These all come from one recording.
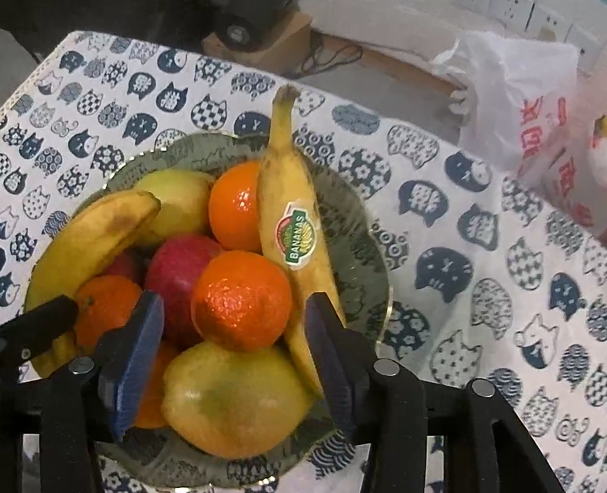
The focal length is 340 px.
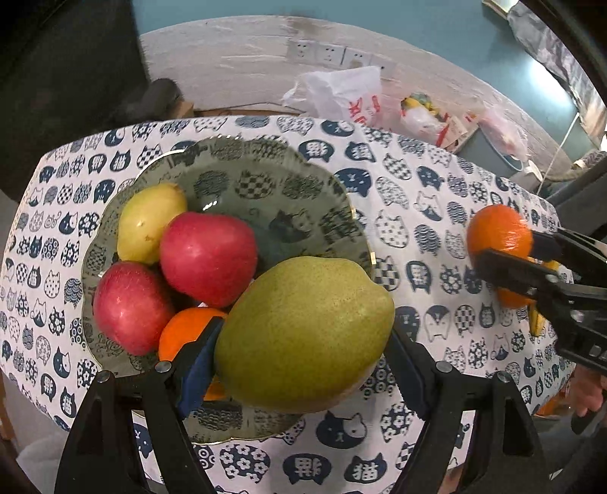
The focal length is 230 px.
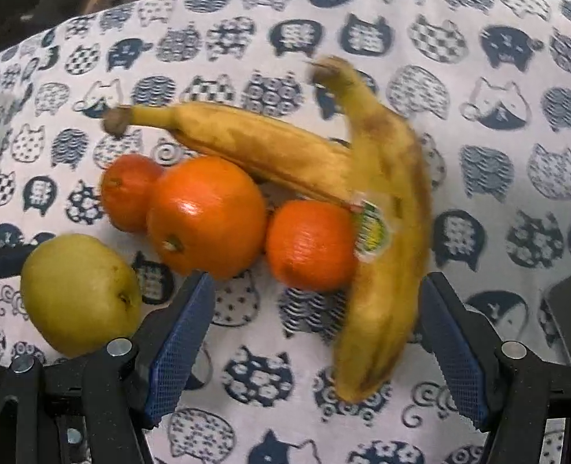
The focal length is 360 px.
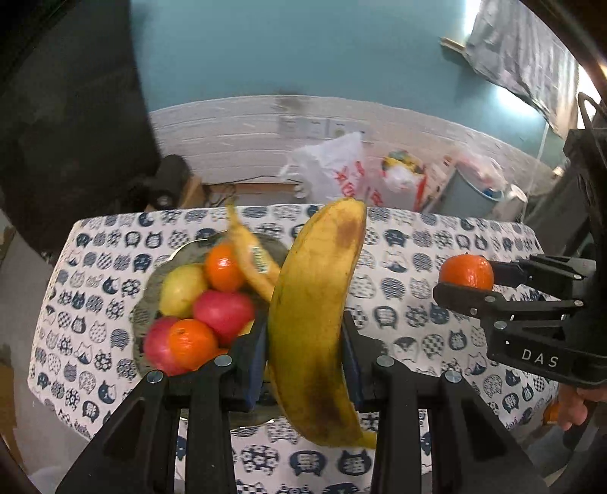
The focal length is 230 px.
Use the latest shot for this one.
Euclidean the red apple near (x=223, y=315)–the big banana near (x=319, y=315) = 151 millimetres
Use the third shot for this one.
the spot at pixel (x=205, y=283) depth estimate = 112 millimetres
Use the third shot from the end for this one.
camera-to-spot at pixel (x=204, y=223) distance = 141 millimetres
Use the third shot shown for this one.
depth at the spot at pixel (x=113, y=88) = 252 millimetres
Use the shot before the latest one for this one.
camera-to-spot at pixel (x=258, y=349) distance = 194 millimetres
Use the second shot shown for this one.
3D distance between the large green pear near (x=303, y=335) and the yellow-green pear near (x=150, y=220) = 151 millimetres
